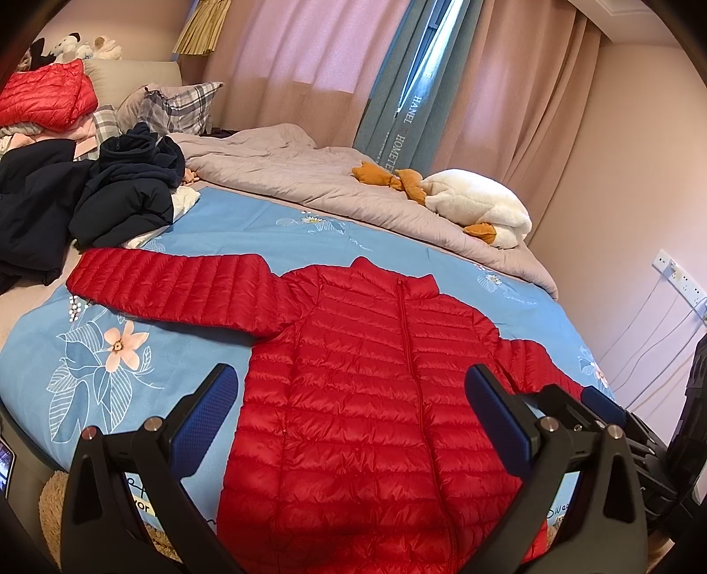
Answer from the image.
> Please tell me the depth of the surface at (173,134) as seen from the camera.
677 mm
> Please tell me the depth of the white plush goose at (477,208) as seen from the camera.
893 mm
> Please tell me the depth of the grey duvet at (309,181) as seen from the camera.
815 mm
> Please tell me the depth of the red quilted puffer jacket at (376,375) as seen from the camera.
346 mm
> Please tell me the depth of the surface at (152,152) as seen from the camera.
489 mm
> Please tell me the depth of the blue floral sheet at (133,353) as seen from the camera.
259 mm
> The red quilted puffer jacket at (376,375) is how far from the grey duvet at (309,181)?
679 mm
